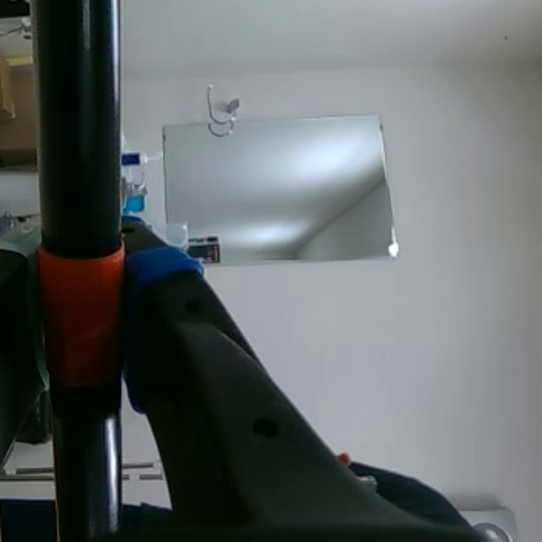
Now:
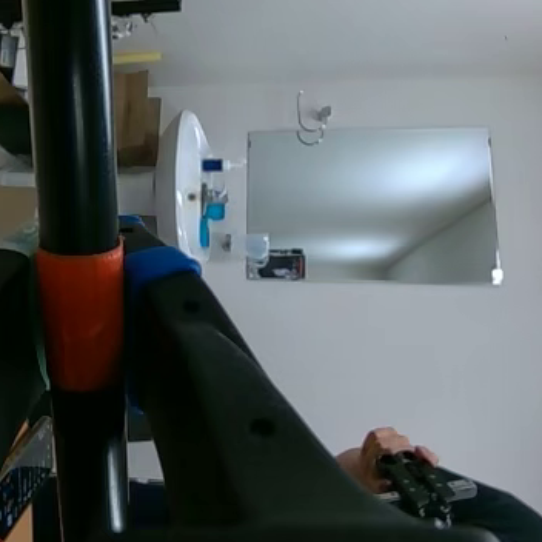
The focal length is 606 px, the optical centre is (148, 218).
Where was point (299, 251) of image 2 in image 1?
[214, 239]
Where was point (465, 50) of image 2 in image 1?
[356, 45]
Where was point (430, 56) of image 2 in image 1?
[325, 51]
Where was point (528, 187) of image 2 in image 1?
[416, 168]
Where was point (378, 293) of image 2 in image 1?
[289, 273]
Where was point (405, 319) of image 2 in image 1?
[315, 295]
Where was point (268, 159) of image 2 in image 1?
[182, 152]
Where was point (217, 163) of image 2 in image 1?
[135, 157]
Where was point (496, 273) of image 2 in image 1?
[392, 247]
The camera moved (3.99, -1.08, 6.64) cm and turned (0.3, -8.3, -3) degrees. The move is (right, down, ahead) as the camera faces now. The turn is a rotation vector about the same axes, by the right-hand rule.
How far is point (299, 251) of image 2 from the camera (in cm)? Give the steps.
Match in image 1: (214, 239)
Lens distortion: small
With the camera's turn undone = (214, 239) rotated by (-0.3, 8.3, 3) degrees = (304, 249)
Parallax in x = 304 − 299 = 5 px, too small to triangulate
Estimated depth ≈ 240.1 cm
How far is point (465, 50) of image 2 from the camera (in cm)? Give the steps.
Match in image 1: (356, 45)
Lens distortion: small
With the camera's turn undone = (356, 45) rotated by (-0.3, 8.3, 3) degrees = (469, 52)
Parallax in x = 469 − 465 = 4 px, too small to triangulate
Estimated depth ≈ 218.5 cm
